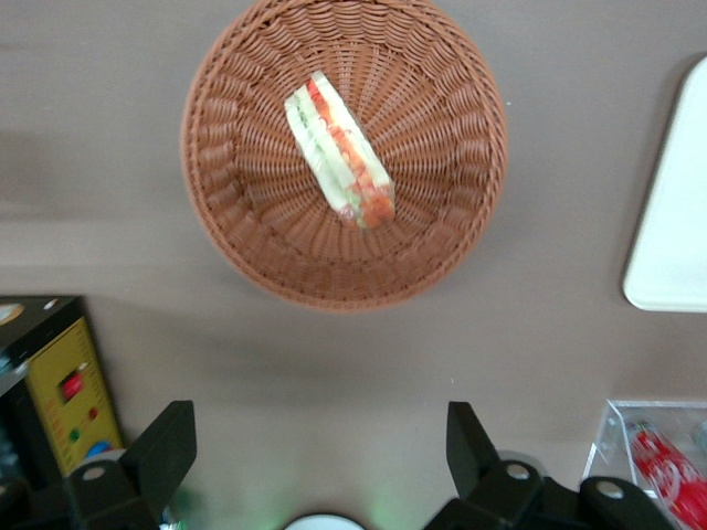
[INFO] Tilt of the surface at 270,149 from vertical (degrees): 88°
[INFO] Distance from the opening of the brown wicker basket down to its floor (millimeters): 49mm
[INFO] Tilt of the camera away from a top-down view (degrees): 22°
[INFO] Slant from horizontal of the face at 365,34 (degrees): 50°
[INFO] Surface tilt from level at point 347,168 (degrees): 44°
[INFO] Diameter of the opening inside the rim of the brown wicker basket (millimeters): 271mm
